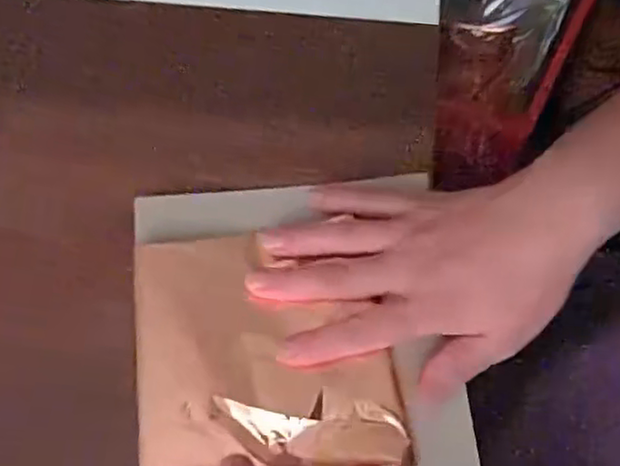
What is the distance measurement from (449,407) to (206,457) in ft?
0.41

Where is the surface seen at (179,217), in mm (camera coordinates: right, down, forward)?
(-70, -8, 360)

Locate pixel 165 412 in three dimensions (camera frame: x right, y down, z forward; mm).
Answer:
(-72, 91, 334)

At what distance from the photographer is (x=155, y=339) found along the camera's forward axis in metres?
0.34

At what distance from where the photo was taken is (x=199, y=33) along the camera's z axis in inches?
16.88

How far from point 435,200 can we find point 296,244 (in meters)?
0.08

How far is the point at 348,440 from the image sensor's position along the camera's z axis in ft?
1.04

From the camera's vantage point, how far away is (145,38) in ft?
1.41

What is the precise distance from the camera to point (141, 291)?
0.35m

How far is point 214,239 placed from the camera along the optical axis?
0.36 metres

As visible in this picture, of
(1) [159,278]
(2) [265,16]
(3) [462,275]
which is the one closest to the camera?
(3) [462,275]

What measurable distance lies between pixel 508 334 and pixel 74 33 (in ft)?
1.06

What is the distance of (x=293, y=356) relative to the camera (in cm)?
33.1

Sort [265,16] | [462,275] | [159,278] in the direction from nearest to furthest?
[462,275] → [159,278] → [265,16]

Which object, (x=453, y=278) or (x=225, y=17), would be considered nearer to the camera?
(x=453, y=278)

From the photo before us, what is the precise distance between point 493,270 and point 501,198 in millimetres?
39

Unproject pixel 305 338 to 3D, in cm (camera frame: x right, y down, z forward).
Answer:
(-0.2, 5.4, 33.1)

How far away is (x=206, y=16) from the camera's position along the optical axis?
427 millimetres

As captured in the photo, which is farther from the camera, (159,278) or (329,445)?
(159,278)

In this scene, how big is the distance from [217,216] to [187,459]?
0.416 ft

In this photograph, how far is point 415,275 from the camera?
1.044 ft

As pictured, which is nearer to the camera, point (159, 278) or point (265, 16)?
point (159, 278)

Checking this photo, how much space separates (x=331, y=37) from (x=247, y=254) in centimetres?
16.3
